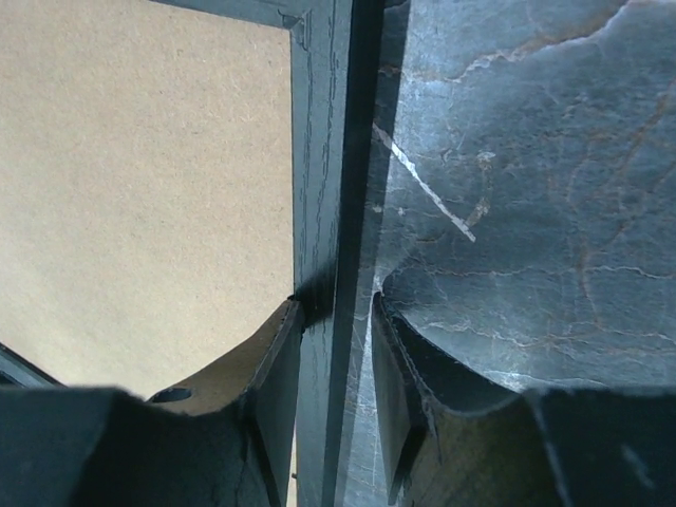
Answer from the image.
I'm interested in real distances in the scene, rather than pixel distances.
[request] How far is the spot at pixel <605, 258> to the spot at pixel <400, 289>?
[reply] 0.058 metres
[request] The spot at pixel <503, 254> vs the spot at pixel <400, 289>: is the first one farther from the camera?
[reply] no
[request] Range to the spot at pixel <605, 258>?
[reply] 0.105 metres
[request] Please tell me whether the spot at pixel <21, 425> or the spot at pixel <308, 317> is farther from the camera.
[reply] the spot at pixel <308, 317>
[request] Distance of the spot at pixel <315, 418> from the lens?
[reply] 0.196 metres
[request] Depth to the spot at pixel <525, 107>, please.
[reply] 0.097 metres
[request] Distance, the spot at pixel <503, 254> to the spot at pixel <525, 107>?
[reply] 0.038 metres
[request] Find the real distance, not the image one, between the spot at pixel <308, 317> and the spot at pixel <315, 418>.
[reply] 0.061 metres
